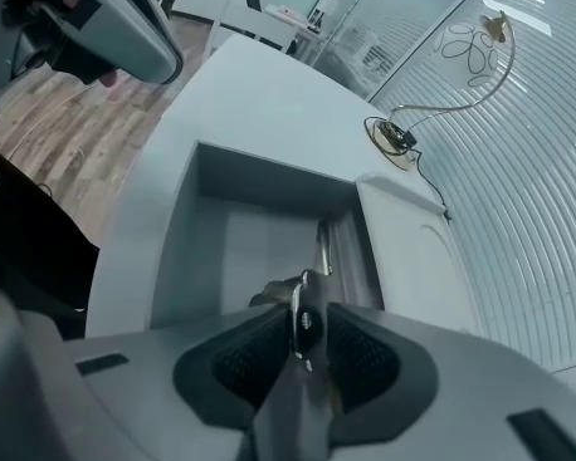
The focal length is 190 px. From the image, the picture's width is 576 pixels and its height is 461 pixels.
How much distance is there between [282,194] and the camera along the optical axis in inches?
5.89

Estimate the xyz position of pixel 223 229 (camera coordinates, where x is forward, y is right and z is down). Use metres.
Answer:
(0.144, -0.050, 0.000)

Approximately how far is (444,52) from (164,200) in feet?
1.521

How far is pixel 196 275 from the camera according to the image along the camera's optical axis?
0.408ft

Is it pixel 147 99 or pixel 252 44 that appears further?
pixel 147 99

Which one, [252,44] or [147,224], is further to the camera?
[252,44]

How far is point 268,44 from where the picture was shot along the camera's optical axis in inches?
23.61

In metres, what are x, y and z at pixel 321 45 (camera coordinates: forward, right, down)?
(1.290, 0.283, -1.755)

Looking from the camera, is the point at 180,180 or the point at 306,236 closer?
the point at 180,180

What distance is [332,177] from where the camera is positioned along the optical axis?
0.135 meters

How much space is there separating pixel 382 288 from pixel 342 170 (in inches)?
8.24

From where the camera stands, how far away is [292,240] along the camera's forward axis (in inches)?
6.51

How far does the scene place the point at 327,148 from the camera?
278 millimetres

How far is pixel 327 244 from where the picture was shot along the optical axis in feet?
0.563

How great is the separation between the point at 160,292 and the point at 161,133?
159 mm

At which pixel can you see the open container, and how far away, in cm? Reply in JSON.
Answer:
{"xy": [232, 180], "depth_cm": 13.2}

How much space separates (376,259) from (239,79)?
326 millimetres

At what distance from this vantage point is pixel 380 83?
2.107ft
